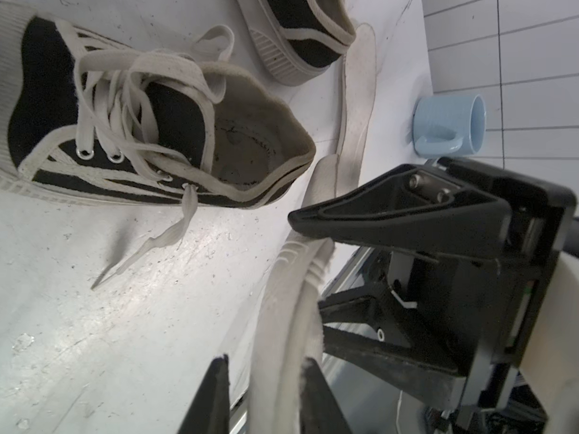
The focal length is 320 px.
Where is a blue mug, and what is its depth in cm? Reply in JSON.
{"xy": [450, 125], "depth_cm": 48.8}
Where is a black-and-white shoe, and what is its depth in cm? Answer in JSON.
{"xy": [81, 112], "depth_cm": 15.6}
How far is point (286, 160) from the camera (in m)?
0.238
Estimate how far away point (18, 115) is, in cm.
15.4
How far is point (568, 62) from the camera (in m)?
0.486
